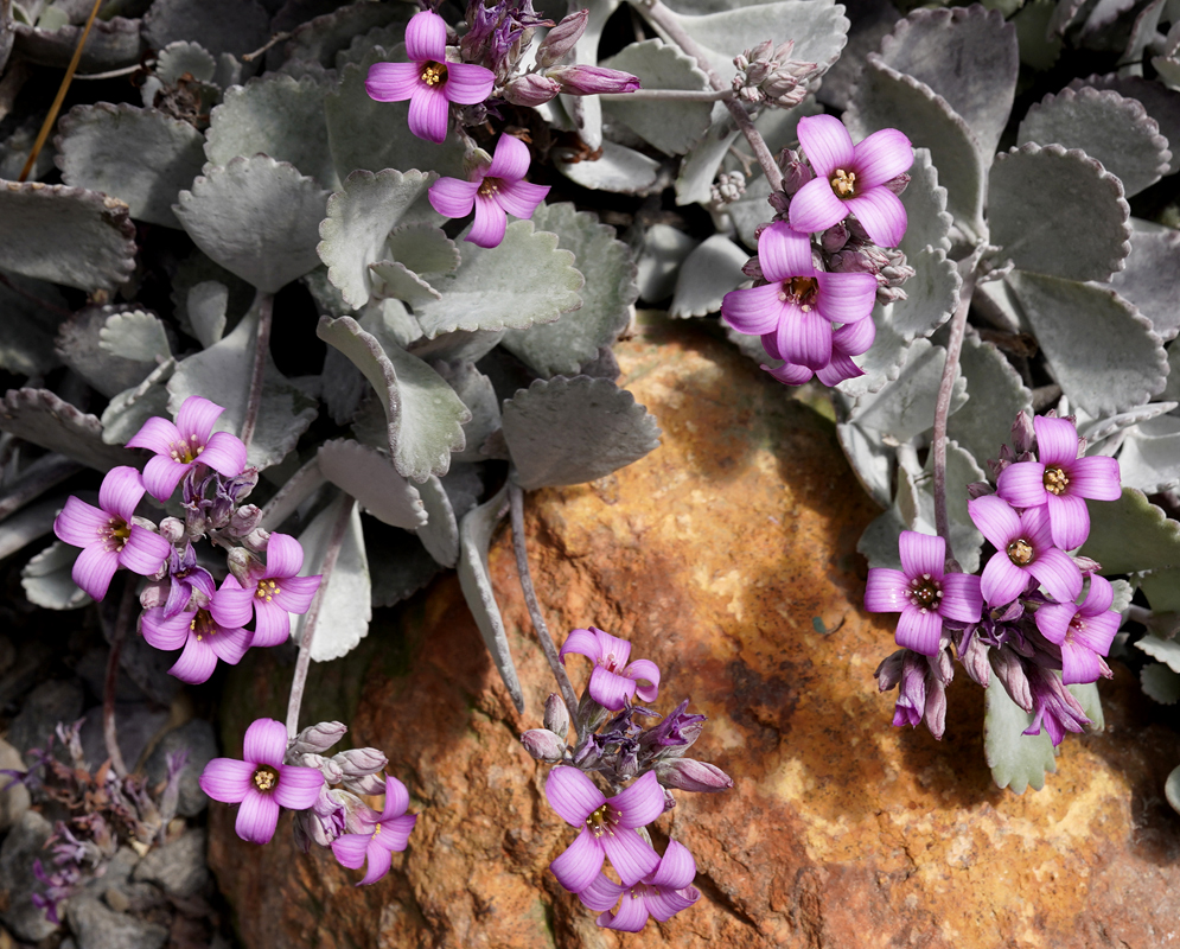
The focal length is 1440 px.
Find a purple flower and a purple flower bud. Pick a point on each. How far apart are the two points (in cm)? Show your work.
Purple flower: pixel (797, 300), depth: about 22.7 cm
Purple flower bud: pixel (592, 80), depth: about 23.6 cm
Gap across the image: about 4.9 cm
Depth gap = 23.6 - 22.7 = 0.9 cm
Straight-line distance = sqrt(gap across the image^2 + depth gap^2) = sqrt(4.9^2 + 0.9^2) = 5.0 cm
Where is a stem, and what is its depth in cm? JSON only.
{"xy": [536, 606], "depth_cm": 26.5}
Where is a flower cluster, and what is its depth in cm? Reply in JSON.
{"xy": [1009, 588], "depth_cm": 22.4}
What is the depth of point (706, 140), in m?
0.28
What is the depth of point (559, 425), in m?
0.26
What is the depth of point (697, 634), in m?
0.28
